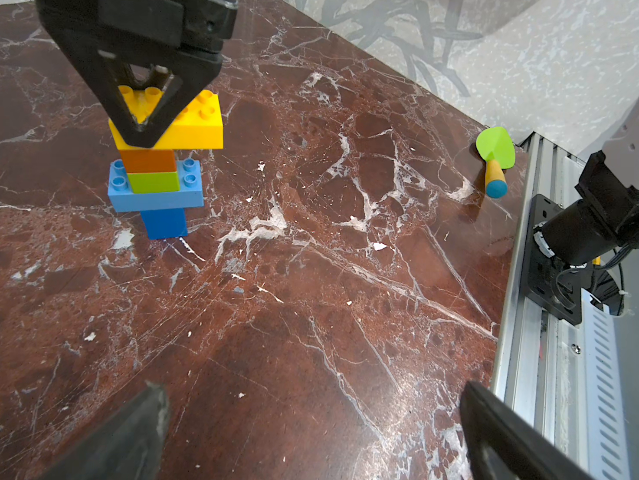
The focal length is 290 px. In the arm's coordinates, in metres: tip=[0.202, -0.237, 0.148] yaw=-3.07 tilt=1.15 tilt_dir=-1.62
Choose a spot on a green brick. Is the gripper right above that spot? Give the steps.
Green brick: pixel (145, 182)
Going straight down, the gripper lands at: (263, 438)
Offset right in the image ≈ -0.106 m
Offset up in the image ≈ 0.135 m
Image right, in the arm's axes = (cos(yaw), sin(yaw)) = (cos(-3.07), sin(-3.07)) = (-0.997, -0.072)
Image up, in the arm's axes = (-sin(yaw), cos(yaw)) = (0.072, -0.997)
Move = offset right × image right + offset up × image up = -0.106 × (-0.997, -0.072) + 0.135 × (0.072, -0.997) = (0.115, -0.127) m
Goal = tip + move = (0.202, -0.237) + (0.115, -0.127) = (0.317, -0.364) m
Distance to move = √(0.115² + (-0.127)²) = 0.171 m
Lined up (within 0.02 m)? 0.171 ≥ 0.02, so no
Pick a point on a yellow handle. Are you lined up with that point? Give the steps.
Yellow handle: pixel (495, 180)
Going straight down, the gripper lands at: (263, 438)
Offset right in the image ≈ 0.280 m
Offset up in the image ≈ 0.272 m
Image right, in the arm's axes = (cos(yaw), sin(yaw)) = (cos(-3.07), sin(-3.07)) = (-0.997, -0.072)
Image up, in the arm's axes = (-sin(yaw), cos(yaw)) = (0.072, -0.997)
Move = offset right × image right + offset up × image up = 0.280 × (-0.997, -0.072) + 0.272 × (0.072, -0.997) = (-0.260, -0.291) m
Goal = tip + move = (0.202, -0.237) + (-0.260, -0.291) = (-0.058, -0.528) m
Distance to move = √((-0.260)² + (-0.291)²) = 0.390 m
Lined up (within 0.02 m)? 0.390 ≥ 0.02, so no
